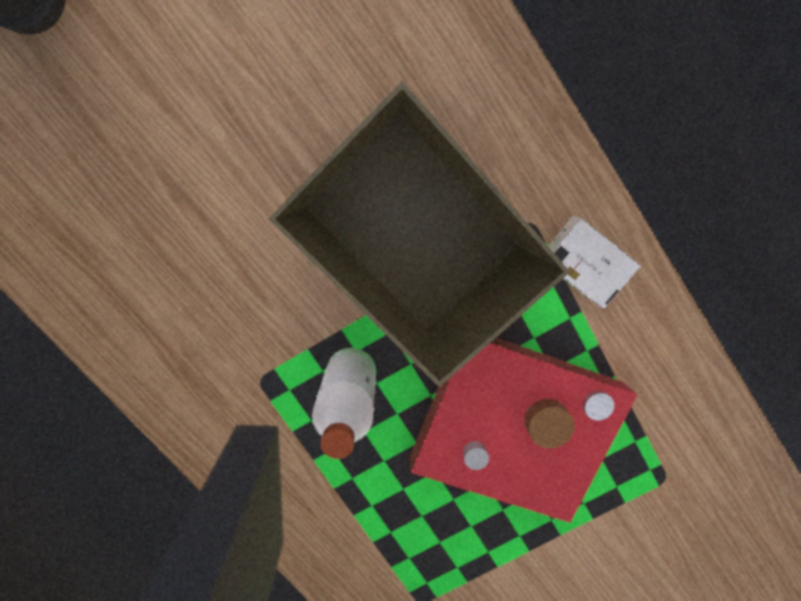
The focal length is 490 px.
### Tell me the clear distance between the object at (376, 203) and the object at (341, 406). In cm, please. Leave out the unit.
7.1

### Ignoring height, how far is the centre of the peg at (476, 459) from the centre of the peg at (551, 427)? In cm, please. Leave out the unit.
9.5

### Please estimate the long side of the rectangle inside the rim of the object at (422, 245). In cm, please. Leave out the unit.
20.3

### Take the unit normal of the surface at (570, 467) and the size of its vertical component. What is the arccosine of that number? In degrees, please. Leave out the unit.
0

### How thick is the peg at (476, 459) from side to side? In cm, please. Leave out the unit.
2.9

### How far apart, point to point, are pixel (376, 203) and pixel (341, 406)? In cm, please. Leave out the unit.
23.0

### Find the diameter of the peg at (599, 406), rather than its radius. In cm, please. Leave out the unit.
3.4

